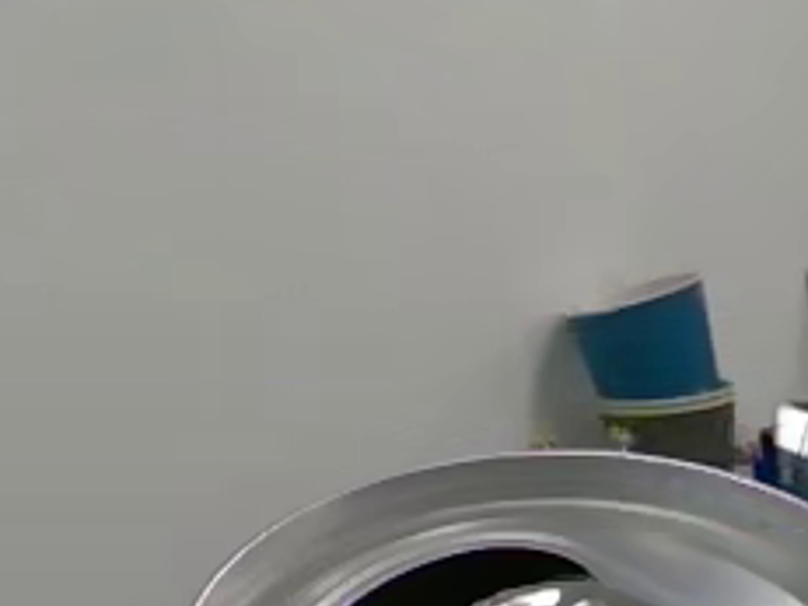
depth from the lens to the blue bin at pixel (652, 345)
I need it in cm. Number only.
192.6

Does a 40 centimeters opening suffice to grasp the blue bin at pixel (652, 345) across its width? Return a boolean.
True

